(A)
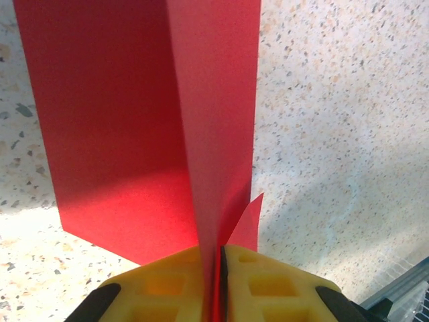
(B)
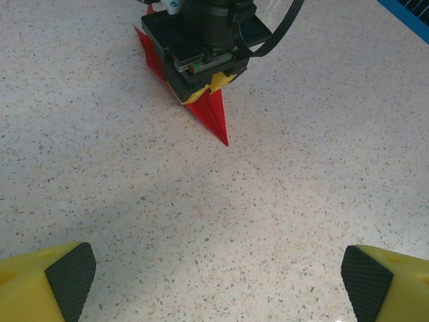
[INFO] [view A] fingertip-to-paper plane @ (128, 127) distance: 5.7cm
